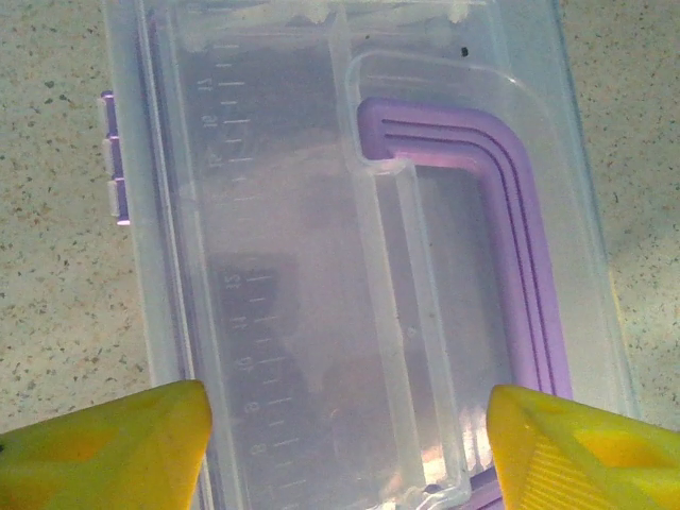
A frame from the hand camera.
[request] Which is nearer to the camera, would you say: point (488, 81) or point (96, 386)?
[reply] Point (96, 386)
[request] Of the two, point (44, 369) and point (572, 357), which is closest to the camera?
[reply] Point (44, 369)
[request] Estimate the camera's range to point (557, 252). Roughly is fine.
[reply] 27 cm
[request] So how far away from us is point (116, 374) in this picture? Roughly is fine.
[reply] 20 cm
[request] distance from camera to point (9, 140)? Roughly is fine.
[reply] 20 cm
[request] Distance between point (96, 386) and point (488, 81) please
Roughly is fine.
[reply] 29 cm
